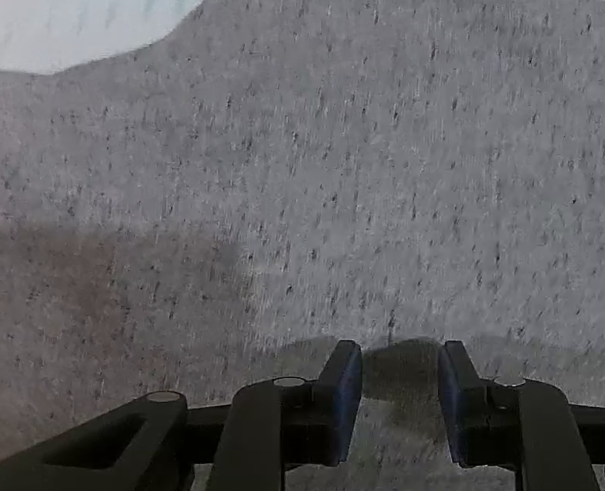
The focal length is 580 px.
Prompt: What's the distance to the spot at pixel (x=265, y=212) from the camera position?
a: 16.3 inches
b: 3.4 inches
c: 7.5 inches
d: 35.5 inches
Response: c: 7.5 inches

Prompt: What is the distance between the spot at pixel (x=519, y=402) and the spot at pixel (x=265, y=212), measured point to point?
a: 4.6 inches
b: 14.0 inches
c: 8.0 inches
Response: a: 4.6 inches

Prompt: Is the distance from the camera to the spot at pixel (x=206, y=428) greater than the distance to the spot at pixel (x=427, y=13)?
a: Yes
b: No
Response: b: No

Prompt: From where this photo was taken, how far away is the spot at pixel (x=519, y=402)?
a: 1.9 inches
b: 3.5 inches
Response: b: 3.5 inches

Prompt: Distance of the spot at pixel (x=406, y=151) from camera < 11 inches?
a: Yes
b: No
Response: a: Yes

